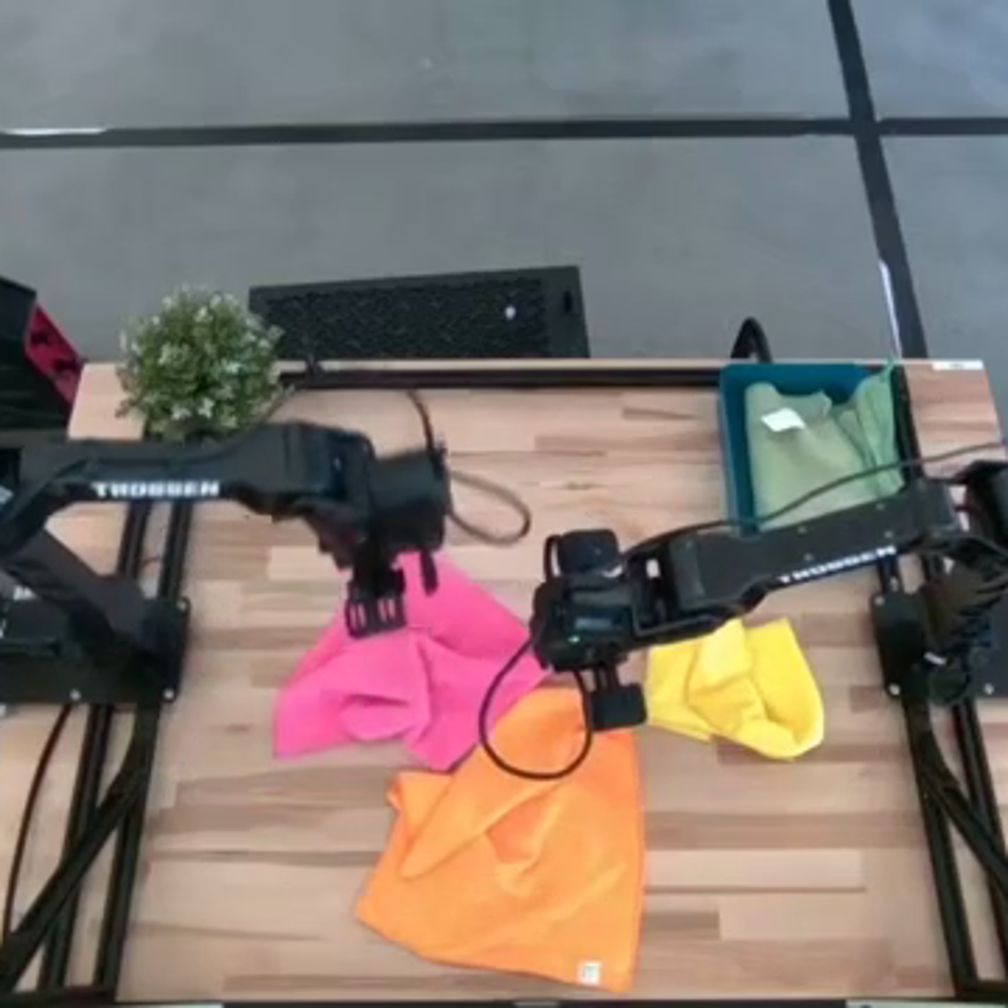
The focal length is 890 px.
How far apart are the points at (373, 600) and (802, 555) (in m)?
0.389
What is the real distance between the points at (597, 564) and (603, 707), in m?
0.139
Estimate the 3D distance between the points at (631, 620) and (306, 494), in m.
0.285
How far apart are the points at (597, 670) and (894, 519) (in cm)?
32.4
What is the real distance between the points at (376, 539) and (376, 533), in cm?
0.5
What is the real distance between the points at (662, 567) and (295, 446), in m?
0.315
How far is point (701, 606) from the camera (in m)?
0.706
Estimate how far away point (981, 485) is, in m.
0.697
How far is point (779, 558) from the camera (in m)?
0.698
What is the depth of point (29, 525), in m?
0.670
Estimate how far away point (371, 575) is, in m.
0.859
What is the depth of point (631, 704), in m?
0.857
